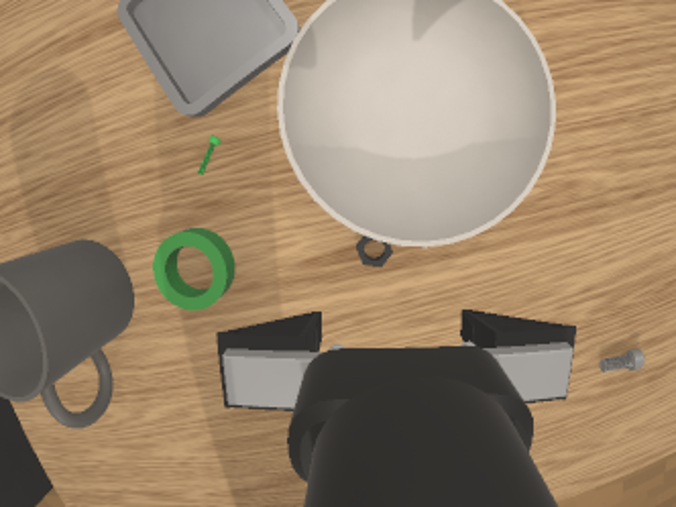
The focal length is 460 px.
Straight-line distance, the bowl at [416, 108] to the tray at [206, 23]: 5.6 inches.
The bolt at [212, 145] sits 10.6 inches from the camera.
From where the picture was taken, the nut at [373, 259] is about 10.9 inches away.
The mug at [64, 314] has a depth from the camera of 8.5 inches.
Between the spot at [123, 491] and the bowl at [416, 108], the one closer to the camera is the bowl at [416, 108].
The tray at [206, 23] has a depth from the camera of 10.1 inches.
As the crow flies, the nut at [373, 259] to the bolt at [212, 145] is 4.7 inches.
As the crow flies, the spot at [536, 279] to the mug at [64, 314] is 11.1 inches.
